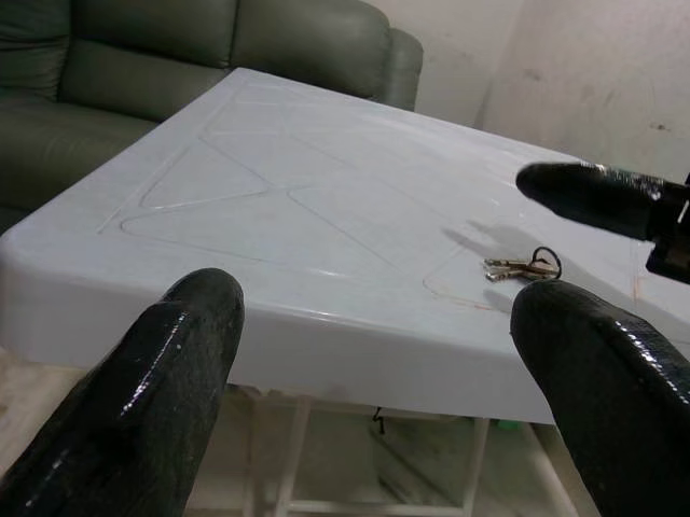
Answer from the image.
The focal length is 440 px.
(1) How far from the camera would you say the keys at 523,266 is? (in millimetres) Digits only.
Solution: 270
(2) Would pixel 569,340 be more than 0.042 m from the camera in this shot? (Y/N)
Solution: Y
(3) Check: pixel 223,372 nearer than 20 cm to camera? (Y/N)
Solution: Y
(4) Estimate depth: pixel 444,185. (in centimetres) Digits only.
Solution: 41.3
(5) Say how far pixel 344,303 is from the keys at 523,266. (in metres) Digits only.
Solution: 0.139
